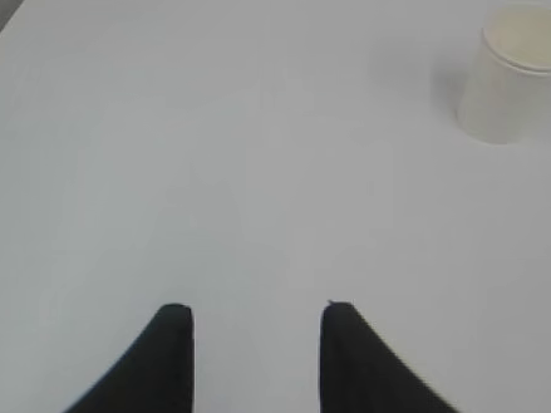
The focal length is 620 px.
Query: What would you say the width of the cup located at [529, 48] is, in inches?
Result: 2.3
